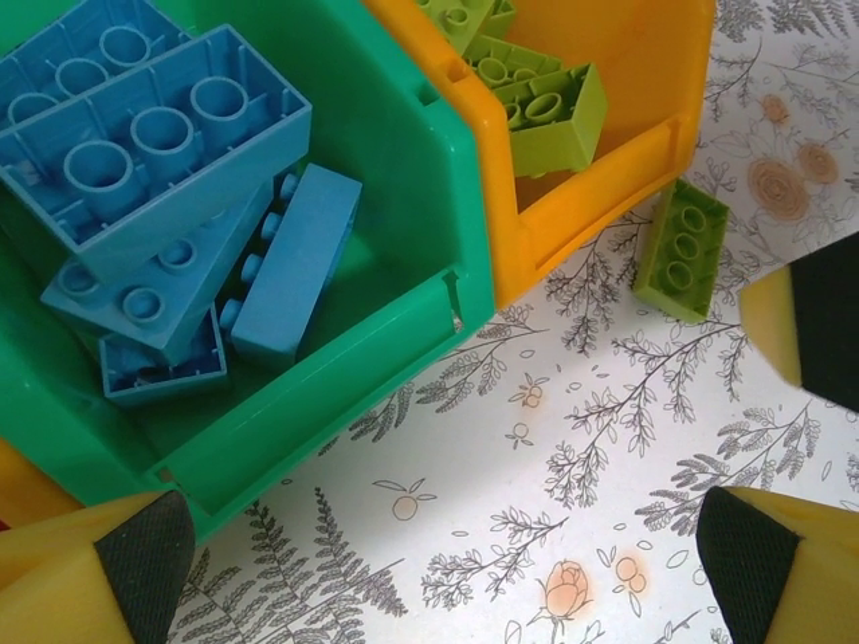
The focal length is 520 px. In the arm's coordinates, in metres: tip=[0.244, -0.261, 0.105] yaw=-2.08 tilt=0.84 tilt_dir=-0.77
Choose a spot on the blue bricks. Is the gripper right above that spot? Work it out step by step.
Blue bricks: pixel (163, 134)
Going straight down, the gripper lands at: (367, 515)
Error right in the image ≈ -0.063 m
Error up in the image ≈ 0.085 m
Image right, in the arm's axes = (cos(yaw), sin(yaw)) = (cos(-2.08), sin(-2.08)) = (-0.487, -0.873)
Image up, in the arm's axes = (-sin(yaw), cos(yaw)) = (0.873, -0.487)
Move = error right × image right + error up × image up = -0.063 × (-0.487, -0.873) + 0.085 × (0.873, -0.487) = (0.105, 0.014) m
Target = tip + move = (0.244, -0.261) + (0.105, 0.014) = (0.349, -0.247) m
Length of the move = √(0.105² + 0.014²) = 0.106 m
Lined up (within 0.02 m)? 0.106 ≥ 0.02, so no
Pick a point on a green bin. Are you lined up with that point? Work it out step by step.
Green bin: pixel (404, 149)
Going straight down, the gripper lands at: (367, 515)
Error right in the image ≈ -0.003 m
Error up in the image ≈ 0.096 m
Image right, in the arm's axes = (cos(yaw), sin(yaw)) = (cos(-2.08), sin(-2.08)) = (-0.487, -0.873)
Image up, in the arm's axes = (-sin(yaw), cos(yaw)) = (0.873, -0.487)
Move = error right × image right + error up × image up = -0.003 × (-0.487, -0.873) + 0.096 × (0.873, -0.487) = (0.085, -0.044) m
Target = tip + move = (0.244, -0.261) + (0.085, -0.044) = (0.329, -0.305) m
Length of the move = √(0.085² + (-0.044)²) = 0.096 m
Lined up (within 0.02 m)? 0.096 ≥ 0.02, so no
